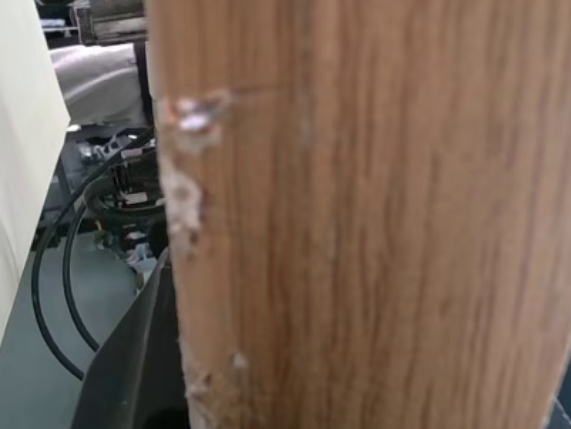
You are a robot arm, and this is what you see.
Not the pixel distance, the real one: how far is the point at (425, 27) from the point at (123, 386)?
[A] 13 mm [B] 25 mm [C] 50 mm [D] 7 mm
[C] 50 mm
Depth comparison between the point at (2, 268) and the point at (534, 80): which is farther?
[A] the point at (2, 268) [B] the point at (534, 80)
[A] the point at (2, 268)
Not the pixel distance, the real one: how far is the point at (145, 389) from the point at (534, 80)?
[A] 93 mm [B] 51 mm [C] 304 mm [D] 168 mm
[B] 51 mm
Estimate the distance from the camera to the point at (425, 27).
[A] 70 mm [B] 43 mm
[B] 43 mm
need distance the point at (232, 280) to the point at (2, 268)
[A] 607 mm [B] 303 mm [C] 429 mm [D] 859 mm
[B] 303 mm
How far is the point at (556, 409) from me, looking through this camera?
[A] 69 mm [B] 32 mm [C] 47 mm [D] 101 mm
[A] 69 mm
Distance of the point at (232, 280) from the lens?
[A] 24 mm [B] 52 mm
[B] 52 mm
